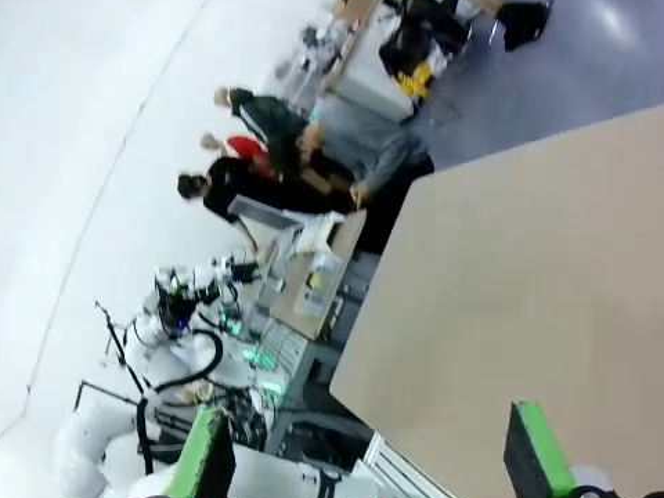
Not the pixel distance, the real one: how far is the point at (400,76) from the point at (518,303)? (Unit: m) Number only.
3.32
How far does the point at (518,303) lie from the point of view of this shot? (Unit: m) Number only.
0.70
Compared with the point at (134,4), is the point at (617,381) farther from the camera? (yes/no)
no
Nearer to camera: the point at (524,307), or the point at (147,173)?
point at (524,307)
